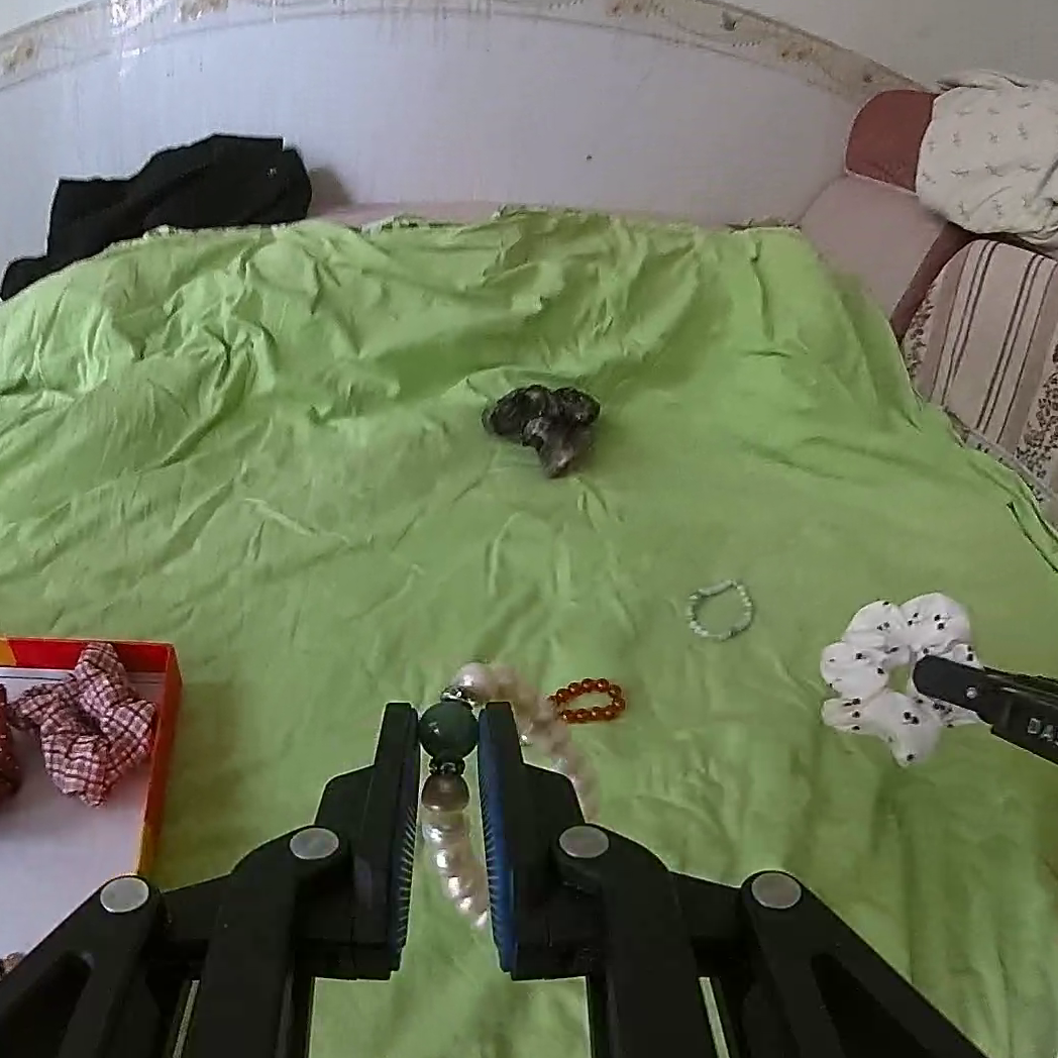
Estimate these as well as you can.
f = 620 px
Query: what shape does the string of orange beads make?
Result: a small oval loop
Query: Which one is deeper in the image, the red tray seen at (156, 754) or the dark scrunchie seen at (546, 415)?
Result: The farther one is the dark scrunchie.
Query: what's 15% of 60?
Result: 9
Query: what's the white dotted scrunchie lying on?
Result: It's lying on a wrinkled green cloth.
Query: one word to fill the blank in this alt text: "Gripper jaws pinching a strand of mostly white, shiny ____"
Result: beads
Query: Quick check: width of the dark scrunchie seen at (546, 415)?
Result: Just about 8.1cm.
